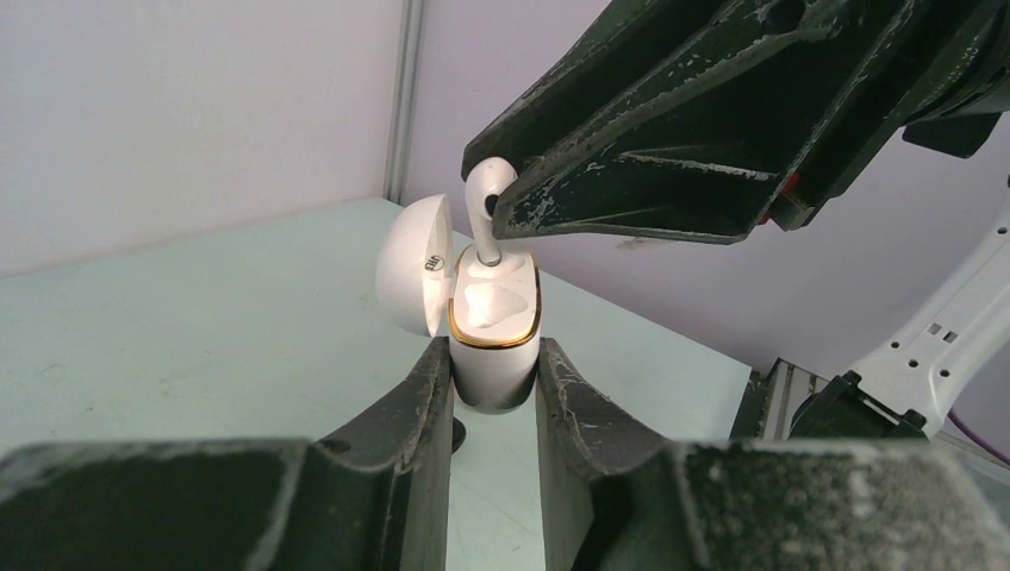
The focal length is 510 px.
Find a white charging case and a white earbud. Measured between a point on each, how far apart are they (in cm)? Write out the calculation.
White charging case: at (488, 296), depth ≈ 12.7 cm
White earbud: at (492, 175), depth ≈ 13.5 cm
Difference in the image plane ≈ 3.2 cm
Depth difference = 13.5 - 12.7 = 0.8 cm
Straight-line distance = √(difference in the image plane² + depth difference²) = √(3.2² + 0.8²) = 3.3 cm
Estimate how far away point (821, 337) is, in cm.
69.5
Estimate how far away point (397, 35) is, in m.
0.854
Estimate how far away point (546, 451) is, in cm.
10.7
